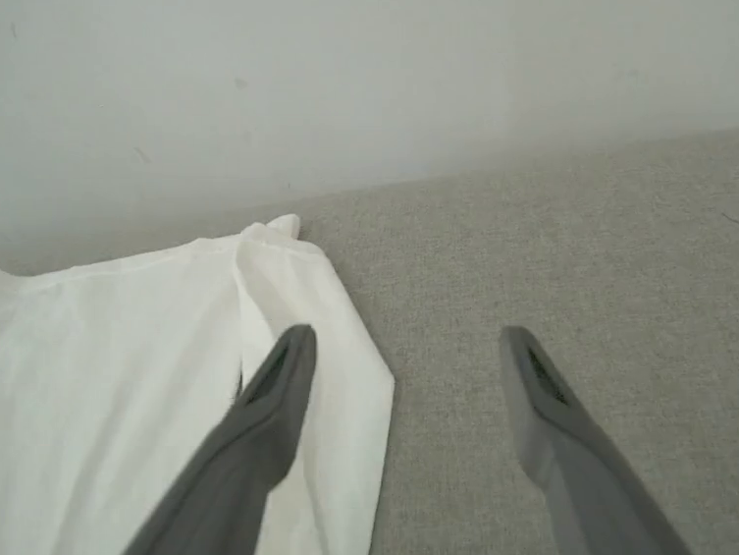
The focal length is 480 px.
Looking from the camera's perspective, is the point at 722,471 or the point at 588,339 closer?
the point at 722,471

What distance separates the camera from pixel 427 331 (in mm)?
243

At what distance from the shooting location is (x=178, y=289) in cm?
30.7

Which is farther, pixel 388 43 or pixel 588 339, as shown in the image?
pixel 388 43

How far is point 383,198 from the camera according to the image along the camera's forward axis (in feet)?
1.077

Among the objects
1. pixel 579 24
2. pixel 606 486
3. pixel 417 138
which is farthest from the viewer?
pixel 417 138

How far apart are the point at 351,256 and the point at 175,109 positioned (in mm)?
261

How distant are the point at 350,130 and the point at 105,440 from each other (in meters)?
0.317

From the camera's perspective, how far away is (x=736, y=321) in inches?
8.19

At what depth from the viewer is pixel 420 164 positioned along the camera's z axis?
0.471 metres

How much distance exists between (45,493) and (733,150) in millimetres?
430

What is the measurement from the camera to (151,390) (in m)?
0.257

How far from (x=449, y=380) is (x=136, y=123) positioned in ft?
1.283

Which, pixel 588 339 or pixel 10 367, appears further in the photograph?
pixel 10 367

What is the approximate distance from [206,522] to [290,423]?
0.024 meters

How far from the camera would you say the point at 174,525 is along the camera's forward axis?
0.064 metres

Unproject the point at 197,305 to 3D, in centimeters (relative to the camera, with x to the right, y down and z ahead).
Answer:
(-10.0, 1.6, 29.2)

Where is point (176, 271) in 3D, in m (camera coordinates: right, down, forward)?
(-0.123, -0.003, 0.321)

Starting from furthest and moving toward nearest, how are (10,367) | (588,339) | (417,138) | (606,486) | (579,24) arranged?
(417,138) > (579,24) > (10,367) > (588,339) > (606,486)

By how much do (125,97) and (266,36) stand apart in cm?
14.6

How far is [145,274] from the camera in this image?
0.326 m

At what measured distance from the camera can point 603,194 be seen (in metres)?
0.283

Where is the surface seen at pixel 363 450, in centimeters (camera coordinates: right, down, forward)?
(-0.2, 7.4, 20.8)
